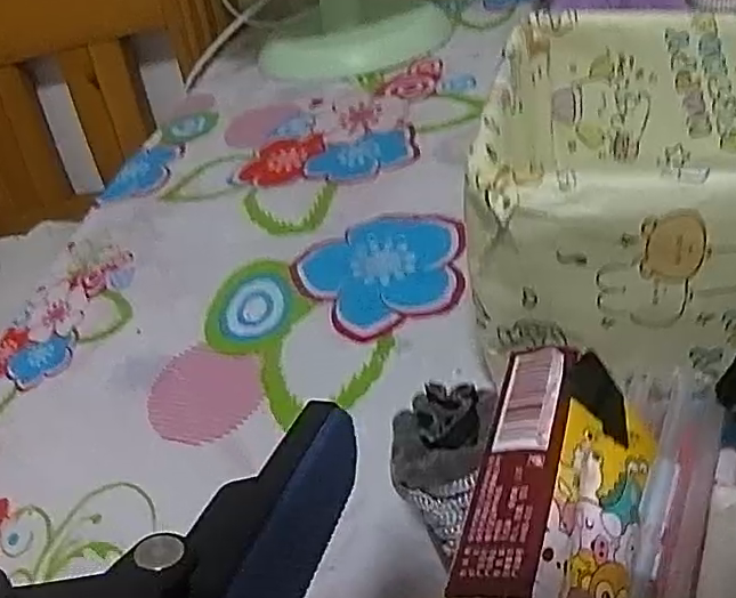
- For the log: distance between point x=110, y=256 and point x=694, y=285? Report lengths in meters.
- 0.322m
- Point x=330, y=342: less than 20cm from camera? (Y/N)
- N
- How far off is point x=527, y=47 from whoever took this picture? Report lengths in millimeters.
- 290mm
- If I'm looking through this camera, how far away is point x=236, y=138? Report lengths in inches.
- 19.1in
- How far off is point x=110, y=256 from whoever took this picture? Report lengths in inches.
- 15.6in
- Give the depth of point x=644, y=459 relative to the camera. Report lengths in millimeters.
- 179mm
